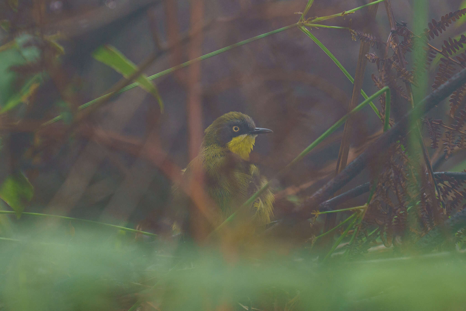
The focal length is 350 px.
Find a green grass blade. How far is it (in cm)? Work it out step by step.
Location: (178, 67)
Opposite edges: (42, 125), (297, 23)
Size in the image = sqrt((297 - 42)**2 + (125 - 23)**2) = 275 px
Actual size ~ 13.5 cm
Distance = focal length * actual size / size in the image = 350 * 13.5 / 275 = 17.2 cm
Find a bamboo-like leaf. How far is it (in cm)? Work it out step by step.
Location: (338, 65)
Opposite edges: (303, 26), (381, 118)
Size in the image = sqrt((381 - 303)**2 + (118 - 26)**2) = 121 px
Actual size ~ 5.9 cm
Distance = focal length * actual size / size in the image = 350 * 5.9 / 121 = 17.1 cm
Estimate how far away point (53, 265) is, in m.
0.134
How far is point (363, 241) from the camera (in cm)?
14.3
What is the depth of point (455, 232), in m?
0.134
